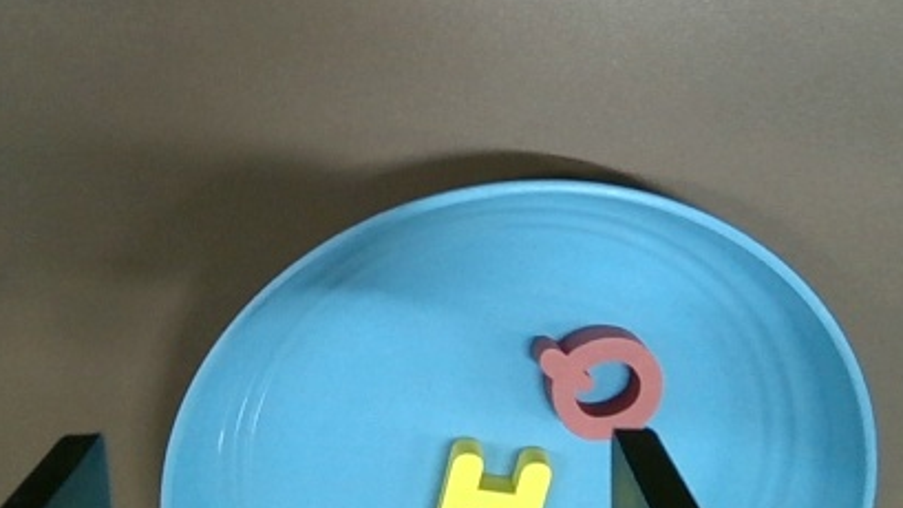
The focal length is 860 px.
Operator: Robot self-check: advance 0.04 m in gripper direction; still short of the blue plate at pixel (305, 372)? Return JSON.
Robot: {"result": true}
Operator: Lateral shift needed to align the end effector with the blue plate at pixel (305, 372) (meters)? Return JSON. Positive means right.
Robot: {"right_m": -0.020}
